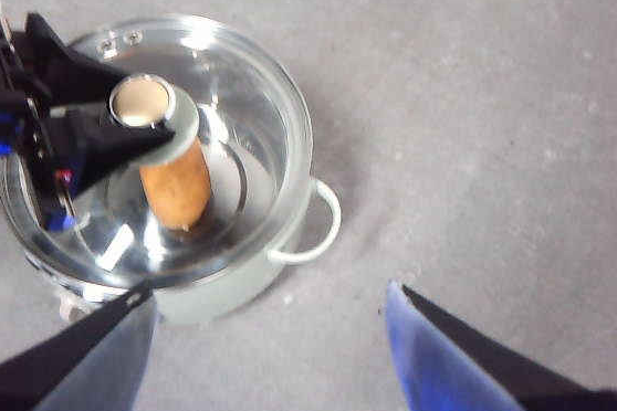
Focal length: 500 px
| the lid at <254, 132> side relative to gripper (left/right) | left |
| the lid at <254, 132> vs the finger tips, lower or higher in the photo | higher |
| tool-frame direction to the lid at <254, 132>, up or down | down |
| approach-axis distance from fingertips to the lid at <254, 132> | 31.5 cm |
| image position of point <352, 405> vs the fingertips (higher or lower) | lower |
